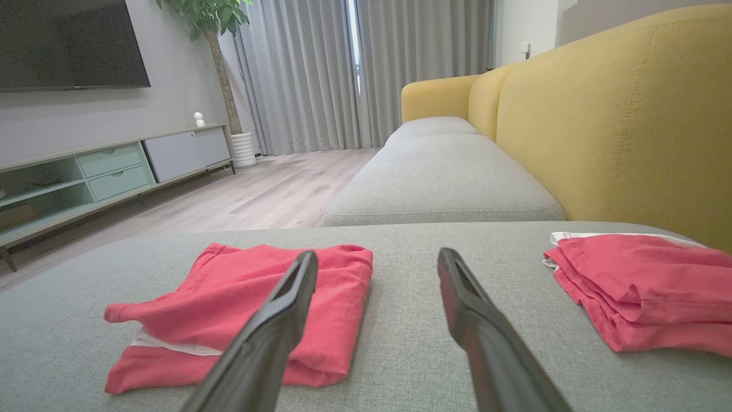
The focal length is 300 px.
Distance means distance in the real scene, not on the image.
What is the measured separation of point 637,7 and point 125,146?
2666 millimetres

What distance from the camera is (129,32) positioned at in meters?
2.365

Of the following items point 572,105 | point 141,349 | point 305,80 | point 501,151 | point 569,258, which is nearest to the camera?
point 141,349

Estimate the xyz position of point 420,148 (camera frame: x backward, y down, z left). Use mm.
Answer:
(-1166, -217, -208)

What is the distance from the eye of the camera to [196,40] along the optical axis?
10.304 feet

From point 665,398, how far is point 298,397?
24.9 cm

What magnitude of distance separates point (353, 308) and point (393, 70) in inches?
142.22

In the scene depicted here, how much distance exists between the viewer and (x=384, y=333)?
25.0cm

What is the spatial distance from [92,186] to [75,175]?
0.338ft

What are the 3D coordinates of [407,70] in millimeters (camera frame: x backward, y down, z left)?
(-3446, -1495, -461)

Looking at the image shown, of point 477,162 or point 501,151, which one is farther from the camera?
point 501,151

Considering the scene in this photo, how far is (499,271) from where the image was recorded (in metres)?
0.315

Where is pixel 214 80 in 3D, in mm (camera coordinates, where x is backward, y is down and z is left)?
(-3355, -1345, 1622)

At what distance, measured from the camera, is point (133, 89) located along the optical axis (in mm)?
2444

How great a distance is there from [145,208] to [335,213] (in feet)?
7.167

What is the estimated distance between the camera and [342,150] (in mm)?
3840

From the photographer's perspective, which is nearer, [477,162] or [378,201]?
[378,201]

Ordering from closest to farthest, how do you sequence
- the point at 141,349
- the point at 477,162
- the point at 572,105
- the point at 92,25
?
the point at 141,349 < the point at 572,105 < the point at 477,162 < the point at 92,25

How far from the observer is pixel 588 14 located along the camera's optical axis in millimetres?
1205

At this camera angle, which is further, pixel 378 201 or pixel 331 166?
pixel 331 166

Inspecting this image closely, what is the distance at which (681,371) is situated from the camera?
7.29 inches

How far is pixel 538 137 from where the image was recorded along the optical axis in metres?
0.856

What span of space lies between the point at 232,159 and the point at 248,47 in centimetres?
153.9
